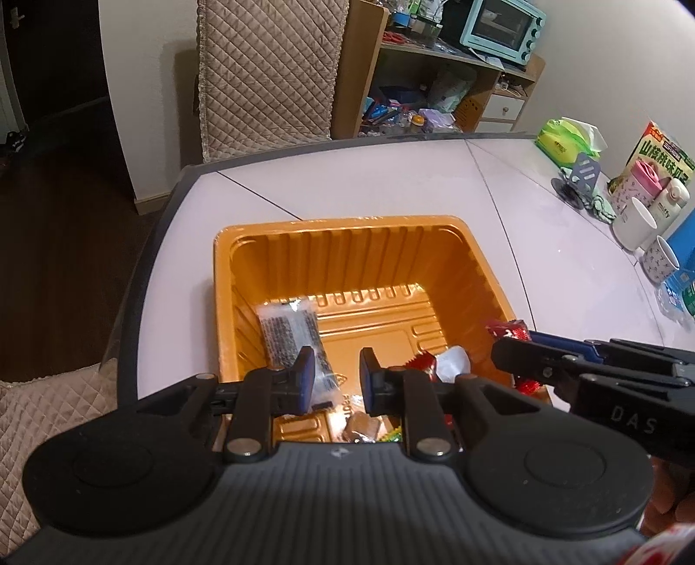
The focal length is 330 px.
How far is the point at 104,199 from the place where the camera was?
1236 mm

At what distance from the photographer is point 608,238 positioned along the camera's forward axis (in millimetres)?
476

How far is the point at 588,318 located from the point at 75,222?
1.784m

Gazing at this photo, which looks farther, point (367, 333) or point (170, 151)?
point (170, 151)

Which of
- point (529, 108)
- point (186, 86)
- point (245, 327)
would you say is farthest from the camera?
point (529, 108)

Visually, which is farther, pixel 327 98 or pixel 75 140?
pixel 75 140

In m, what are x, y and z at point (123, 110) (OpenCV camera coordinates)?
(-0.771, -0.589, 0.859)

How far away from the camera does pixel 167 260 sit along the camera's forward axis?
11.04 inches

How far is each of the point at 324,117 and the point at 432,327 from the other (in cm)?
93.1

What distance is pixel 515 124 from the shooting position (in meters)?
1.266

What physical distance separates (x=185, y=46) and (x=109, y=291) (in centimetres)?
92.5

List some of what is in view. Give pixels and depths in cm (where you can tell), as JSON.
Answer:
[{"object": "white mug", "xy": [634, 224]}, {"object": "green tissue pack", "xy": [564, 141], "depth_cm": 55.5}, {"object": "red wrapper", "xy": [419, 363]}, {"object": "pink bottle", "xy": [641, 183]}, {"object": "orange plastic tray", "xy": [342, 243], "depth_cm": 25.5}, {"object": "patterned cup", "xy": [660, 260]}]

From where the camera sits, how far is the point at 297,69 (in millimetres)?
831

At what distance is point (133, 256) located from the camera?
1110 millimetres

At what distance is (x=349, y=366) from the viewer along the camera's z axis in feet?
0.829

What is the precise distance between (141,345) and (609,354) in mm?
338

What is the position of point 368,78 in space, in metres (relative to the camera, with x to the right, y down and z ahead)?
(0.084, -0.563, 0.802)

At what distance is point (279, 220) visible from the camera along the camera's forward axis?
33.5 centimetres
